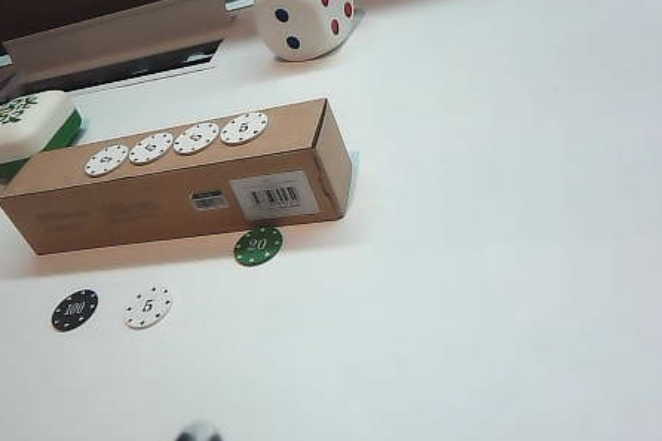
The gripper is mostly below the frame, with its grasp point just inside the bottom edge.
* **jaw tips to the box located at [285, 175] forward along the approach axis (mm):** 349
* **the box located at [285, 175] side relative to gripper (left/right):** right
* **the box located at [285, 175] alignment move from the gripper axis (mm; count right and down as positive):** [18, 172]
